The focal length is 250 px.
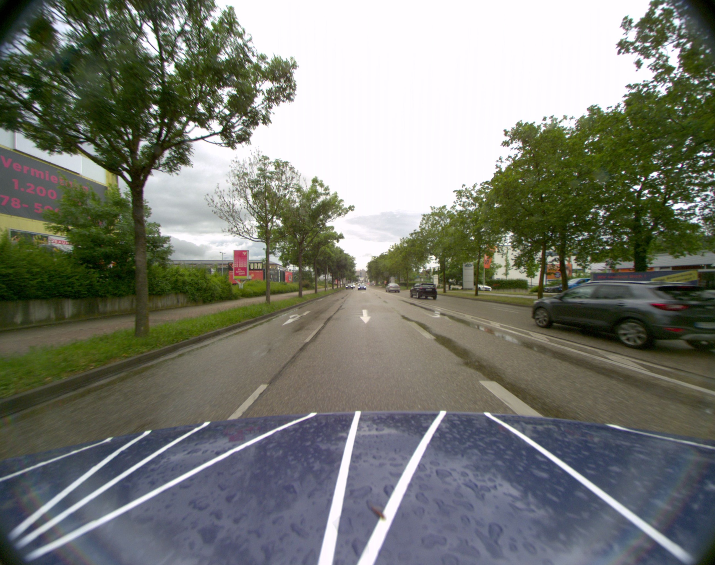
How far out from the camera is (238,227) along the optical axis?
48.4 feet

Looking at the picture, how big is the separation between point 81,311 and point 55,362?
8.10 meters

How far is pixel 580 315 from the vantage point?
6.64 m

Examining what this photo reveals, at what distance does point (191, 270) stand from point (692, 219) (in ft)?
110

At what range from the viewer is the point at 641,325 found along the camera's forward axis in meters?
5.29

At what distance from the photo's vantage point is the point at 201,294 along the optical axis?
57.6 feet

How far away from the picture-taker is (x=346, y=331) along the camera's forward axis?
344 inches

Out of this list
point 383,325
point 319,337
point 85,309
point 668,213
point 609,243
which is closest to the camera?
point 319,337

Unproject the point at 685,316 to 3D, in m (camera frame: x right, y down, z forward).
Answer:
(6.08, 0.63, 4.63)

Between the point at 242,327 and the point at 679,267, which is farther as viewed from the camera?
the point at 679,267

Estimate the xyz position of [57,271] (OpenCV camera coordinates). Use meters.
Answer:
(-11.10, -0.38, 9.39)

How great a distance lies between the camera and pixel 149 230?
12838mm

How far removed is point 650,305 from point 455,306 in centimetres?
1207

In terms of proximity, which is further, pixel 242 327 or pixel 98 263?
pixel 98 263

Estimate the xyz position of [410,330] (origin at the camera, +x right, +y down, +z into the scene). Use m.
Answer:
(1.82, 1.65, 8.54)

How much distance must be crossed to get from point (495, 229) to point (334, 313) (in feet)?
44.0

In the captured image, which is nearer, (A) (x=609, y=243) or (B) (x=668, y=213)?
(B) (x=668, y=213)

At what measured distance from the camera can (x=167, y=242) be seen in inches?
499

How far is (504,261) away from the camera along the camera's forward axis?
56302mm

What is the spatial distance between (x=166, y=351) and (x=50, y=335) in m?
4.98

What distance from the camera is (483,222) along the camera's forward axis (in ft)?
64.7

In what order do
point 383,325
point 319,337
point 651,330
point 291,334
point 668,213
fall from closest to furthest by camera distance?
point 651,330
point 319,337
point 291,334
point 383,325
point 668,213

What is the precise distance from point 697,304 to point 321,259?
98.8 feet
